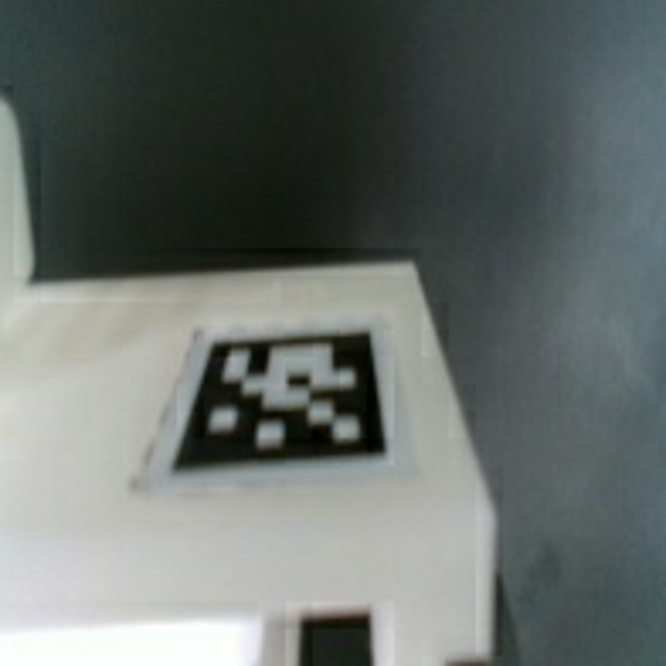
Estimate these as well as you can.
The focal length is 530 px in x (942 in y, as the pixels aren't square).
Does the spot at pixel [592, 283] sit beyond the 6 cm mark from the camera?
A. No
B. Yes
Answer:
B.
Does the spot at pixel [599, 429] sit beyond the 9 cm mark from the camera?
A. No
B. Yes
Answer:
B.
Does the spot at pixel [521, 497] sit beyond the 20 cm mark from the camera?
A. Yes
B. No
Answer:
B.
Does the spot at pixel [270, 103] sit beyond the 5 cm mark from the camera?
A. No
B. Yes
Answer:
B.
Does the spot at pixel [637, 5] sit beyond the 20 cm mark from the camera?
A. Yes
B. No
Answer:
B.
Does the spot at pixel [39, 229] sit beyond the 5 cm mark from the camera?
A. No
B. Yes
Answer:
B.
